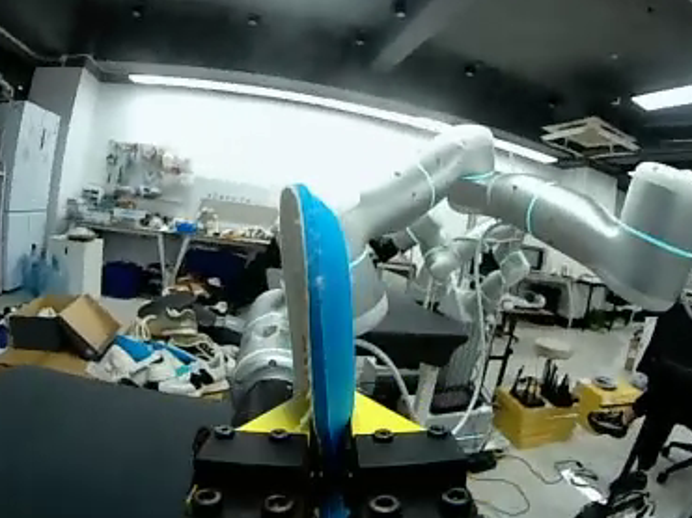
Does the camera see the spot at pixel (137,79) from a shorter distance than the spot at pixel (504,92)?
(A) Yes
(B) No
A
how far is the spot at pixel (504,92) from the spot at pixel (370,123) in real life
(A) 0.97 m
(B) 0.48 m
(C) 3.93 m
(D) 1.96 m
D
How far does the spot at pixel (53,155) lie from the point of view of this shot?
(A) 5.26 m
(B) 3.38 m
B
Tell me the distance from the viewpoint to the spot at pixel (553,347).
(A) 5.18 m
(B) 2.58 m
B
Need the closer of the spot at pixel (32,211) and the spot at pixel (513,58) to the camera.
(A) the spot at pixel (513,58)
(B) the spot at pixel (32,211)
B
